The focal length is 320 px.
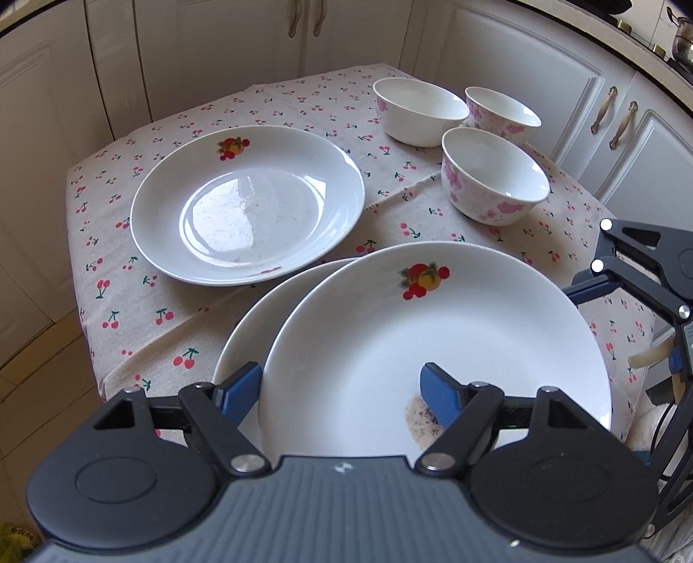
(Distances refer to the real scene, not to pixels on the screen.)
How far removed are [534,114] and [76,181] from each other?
58.4 cm

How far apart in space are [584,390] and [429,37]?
3.206ft

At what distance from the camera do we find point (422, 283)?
0.587 ft

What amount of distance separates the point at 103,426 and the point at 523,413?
0.124 metres

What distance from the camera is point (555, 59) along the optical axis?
0.511 m

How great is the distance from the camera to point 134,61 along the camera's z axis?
15.16 inches

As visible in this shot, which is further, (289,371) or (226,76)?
(226,76)

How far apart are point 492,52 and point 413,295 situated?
32.69 inches

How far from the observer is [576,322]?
0.150 meters

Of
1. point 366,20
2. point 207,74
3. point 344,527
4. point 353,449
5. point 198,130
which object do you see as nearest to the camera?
point 344,527

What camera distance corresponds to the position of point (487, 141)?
0.283m

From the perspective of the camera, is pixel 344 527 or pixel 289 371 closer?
pixel 344 527

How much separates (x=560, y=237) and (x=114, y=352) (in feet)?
1.335

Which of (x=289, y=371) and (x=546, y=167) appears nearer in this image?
(x=289, y=371)

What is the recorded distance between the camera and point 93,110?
390 millimetres

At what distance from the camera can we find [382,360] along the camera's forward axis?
0.163 metres

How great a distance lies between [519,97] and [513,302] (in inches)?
30.44

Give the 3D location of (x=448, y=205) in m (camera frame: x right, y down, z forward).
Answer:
(0.093, -0.070, 0.281)

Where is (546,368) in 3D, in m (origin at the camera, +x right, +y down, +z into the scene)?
(0.116, 0.049, 0.157)

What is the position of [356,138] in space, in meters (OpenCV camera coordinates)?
(0.011, -0.158, 0.332)

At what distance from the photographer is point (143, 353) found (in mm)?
173

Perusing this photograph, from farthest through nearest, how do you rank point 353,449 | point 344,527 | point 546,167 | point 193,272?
point 546,167 → point 193,272 → point 353,449 → point 344,527

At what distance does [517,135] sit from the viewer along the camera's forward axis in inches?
13.19
